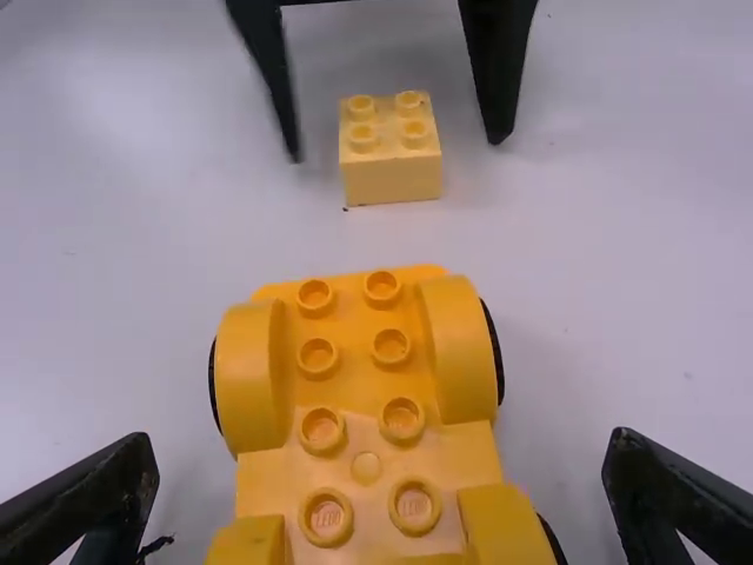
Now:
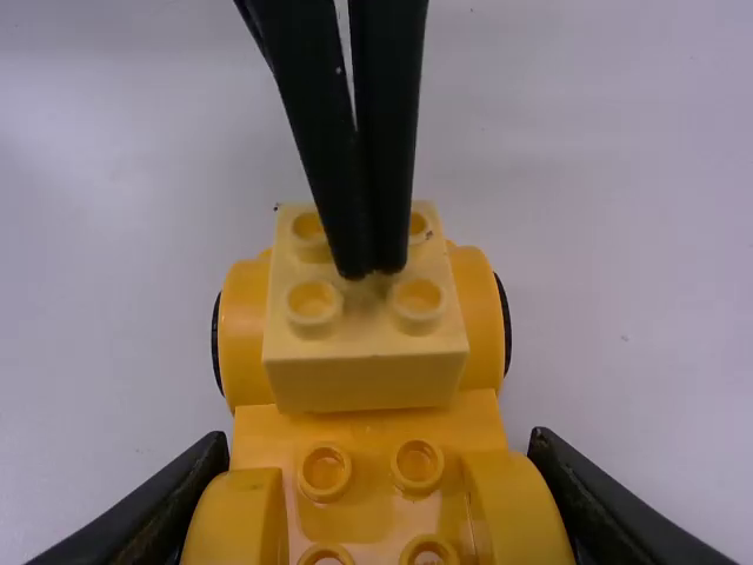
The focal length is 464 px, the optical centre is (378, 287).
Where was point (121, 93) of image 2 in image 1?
[209, 90]
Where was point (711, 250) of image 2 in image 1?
out of view
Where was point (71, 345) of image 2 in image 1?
[156, 327]
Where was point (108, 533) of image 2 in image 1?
on the gripper
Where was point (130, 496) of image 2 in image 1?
on the gripper
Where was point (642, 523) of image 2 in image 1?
on the gripper
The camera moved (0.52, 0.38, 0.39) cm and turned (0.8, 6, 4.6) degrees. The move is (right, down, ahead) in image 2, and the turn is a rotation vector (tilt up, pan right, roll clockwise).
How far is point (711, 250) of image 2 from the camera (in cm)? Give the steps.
Same point in image 1: out of view, so can't triangulate
Estimated depth ≈ 13.6 cm
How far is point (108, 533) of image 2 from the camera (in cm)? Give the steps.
Same point in image 1: it moves with the camera, so can't triangulate
Estimated depth ≈ 5.8 cm
